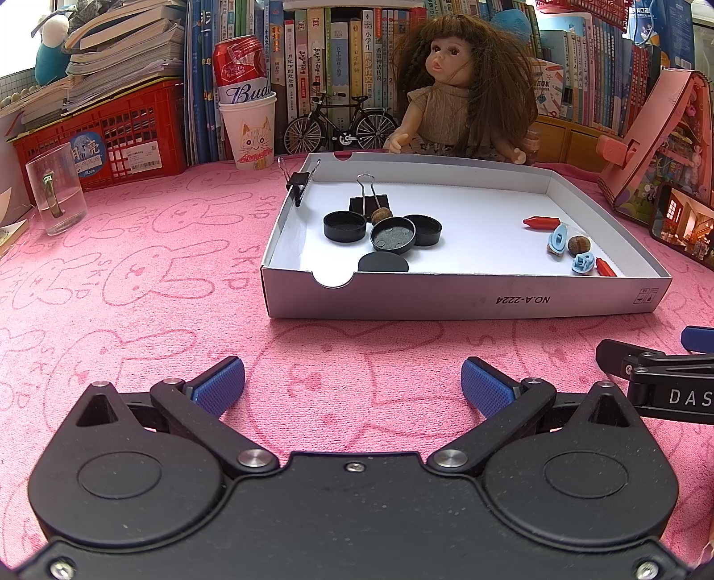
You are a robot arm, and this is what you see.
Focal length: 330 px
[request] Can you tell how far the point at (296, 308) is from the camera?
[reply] around 180 millimeters
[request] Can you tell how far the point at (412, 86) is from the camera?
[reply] around 391 millimeters
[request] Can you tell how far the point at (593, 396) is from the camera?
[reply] around 71 millimeters
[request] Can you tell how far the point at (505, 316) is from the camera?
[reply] around 183 millimeters
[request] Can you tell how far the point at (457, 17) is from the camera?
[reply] around 291 millimeters
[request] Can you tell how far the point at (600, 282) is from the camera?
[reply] around 169 millimeters
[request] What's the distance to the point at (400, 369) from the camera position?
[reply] around 160 millimeters
